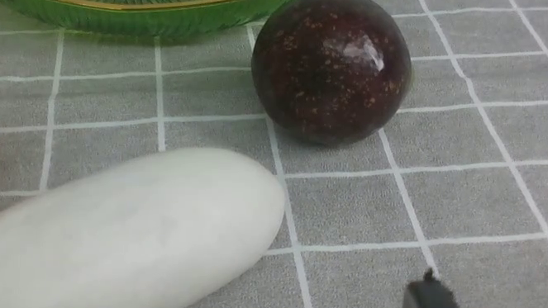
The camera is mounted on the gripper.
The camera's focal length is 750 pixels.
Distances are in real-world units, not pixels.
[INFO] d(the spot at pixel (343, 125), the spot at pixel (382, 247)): 5.1 cm
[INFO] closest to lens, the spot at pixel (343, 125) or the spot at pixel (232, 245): the spot at pixel (232, 245)
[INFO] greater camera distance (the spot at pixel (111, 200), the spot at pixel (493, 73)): the spot at pixel (493, 73)
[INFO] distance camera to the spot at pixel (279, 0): 36.9 cm
